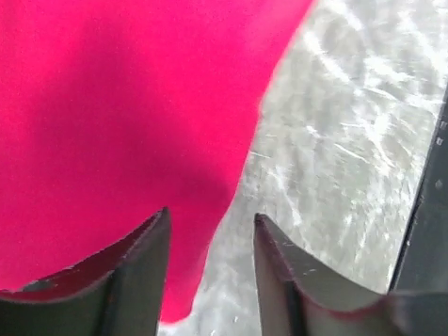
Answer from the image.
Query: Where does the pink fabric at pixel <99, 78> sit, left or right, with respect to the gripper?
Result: Left
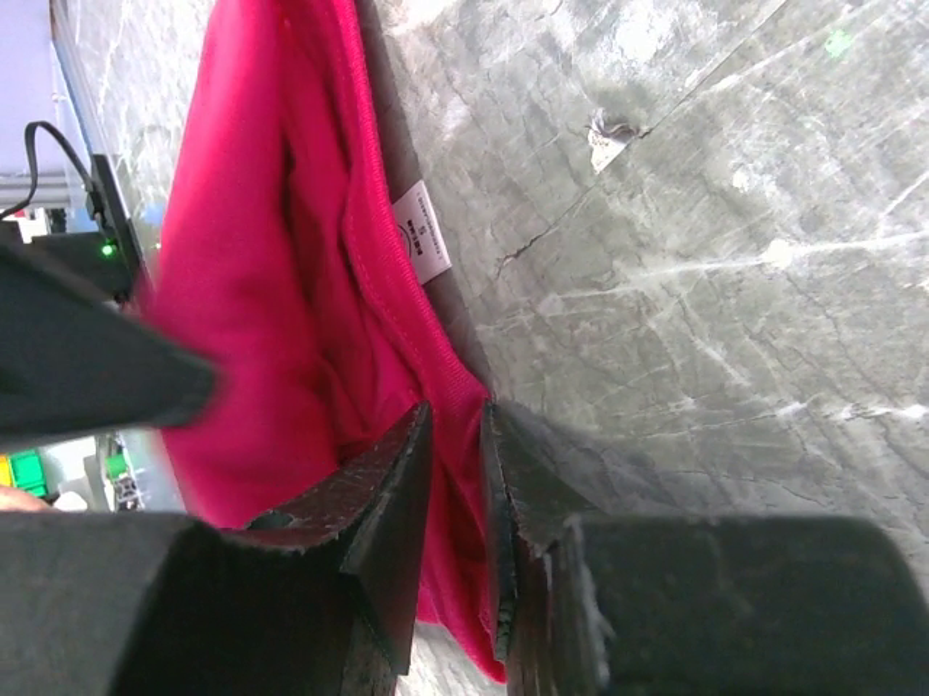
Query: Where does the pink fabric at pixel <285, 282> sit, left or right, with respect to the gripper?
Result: Left
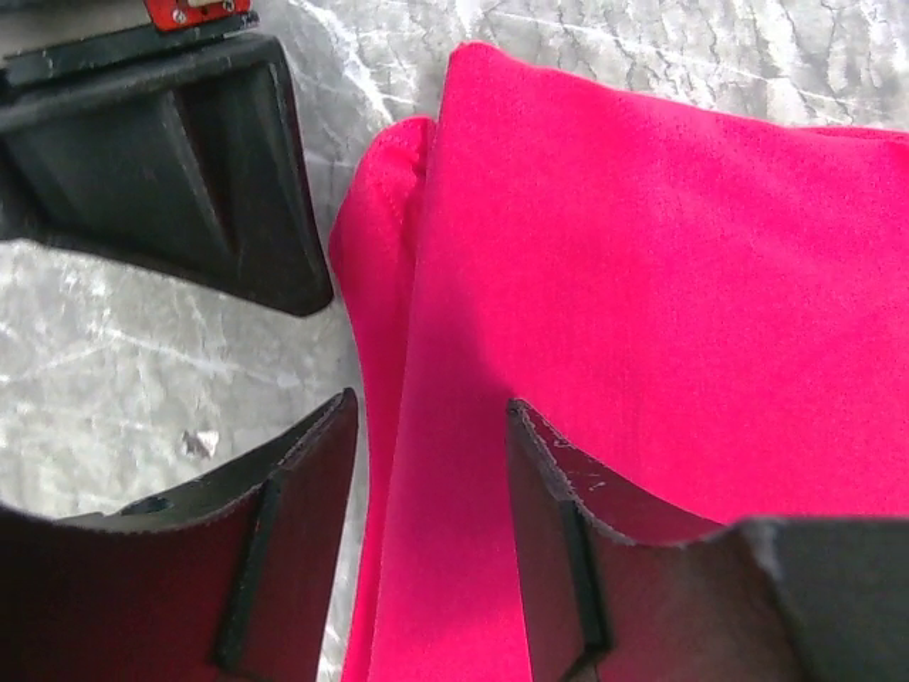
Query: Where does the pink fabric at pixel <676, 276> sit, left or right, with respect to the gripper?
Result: Right
